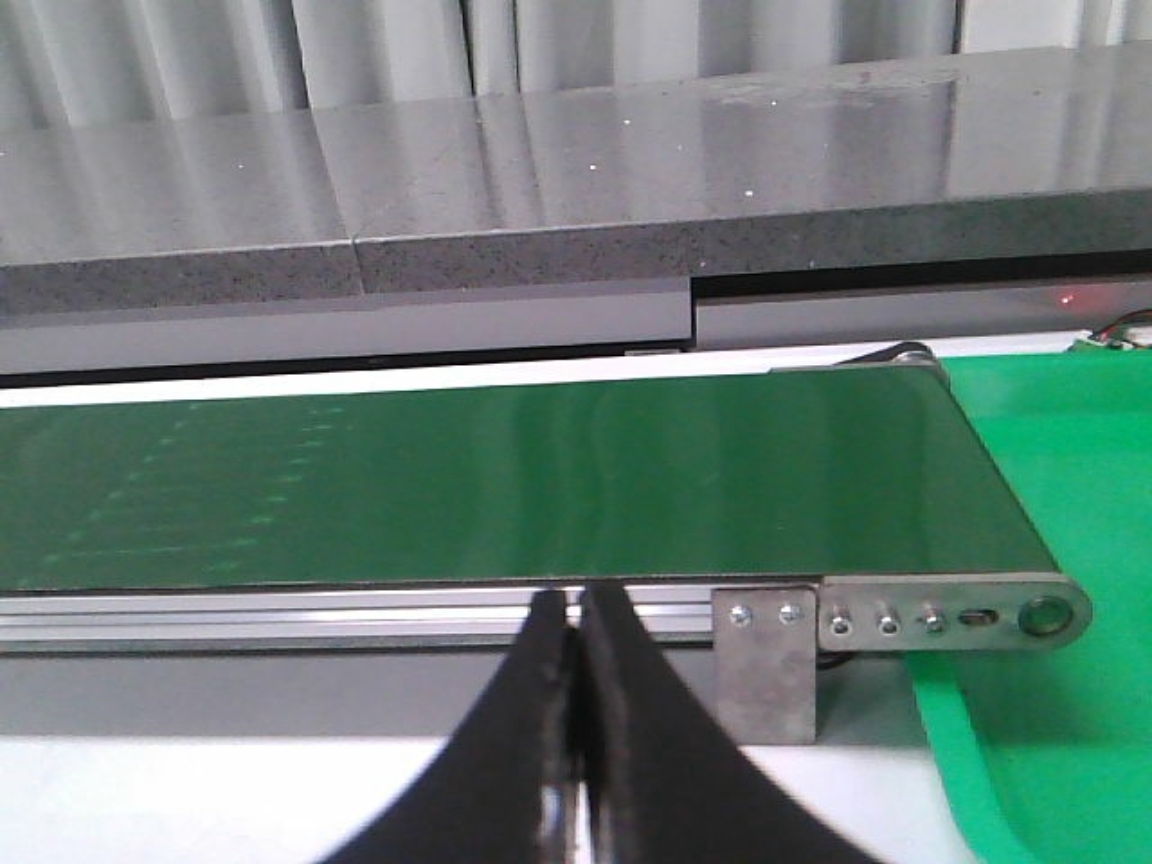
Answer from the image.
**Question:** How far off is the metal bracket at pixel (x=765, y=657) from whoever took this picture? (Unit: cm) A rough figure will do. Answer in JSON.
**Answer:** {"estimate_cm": 30}

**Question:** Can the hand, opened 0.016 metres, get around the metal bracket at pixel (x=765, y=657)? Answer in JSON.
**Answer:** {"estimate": false}

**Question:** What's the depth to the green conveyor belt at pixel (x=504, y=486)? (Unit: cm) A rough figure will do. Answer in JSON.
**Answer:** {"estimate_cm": 35}

